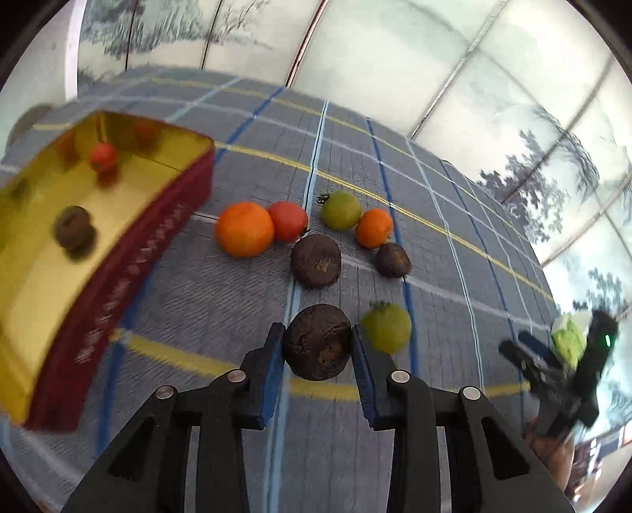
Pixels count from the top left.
From the camera's viewpoint, the farther of the green tomato at pixel x=341, y=210 and the point at x=213, y=115 is the point at x=213, y=115.
distance from the point at x=343, y=238 to the small orange at pixel x=373, y=228 is roughly 3 centimetres
The depth of the plaid cloth at pixel x=198, y=284 is 15 centimetres.
Measured in 3D, the distance from the dark wrinkled fruit at pixel x=318, y=342 to the green fruit at pixel x=387, y=327 is 6 centimetres.
